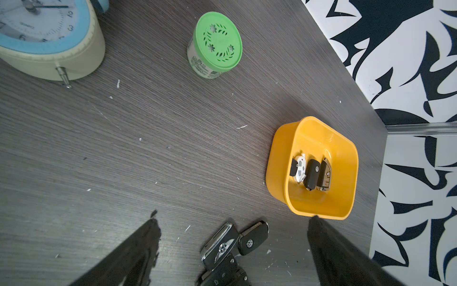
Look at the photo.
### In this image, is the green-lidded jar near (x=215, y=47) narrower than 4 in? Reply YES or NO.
YES

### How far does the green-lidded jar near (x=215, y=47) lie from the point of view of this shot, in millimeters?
About 206 mm.

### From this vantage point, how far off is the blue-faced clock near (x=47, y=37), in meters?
Maybe 0.126 m.

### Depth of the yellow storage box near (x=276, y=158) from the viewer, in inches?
It's about 11.4 in away.

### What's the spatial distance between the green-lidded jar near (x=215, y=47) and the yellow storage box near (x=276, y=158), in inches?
Just about 7.7 in.

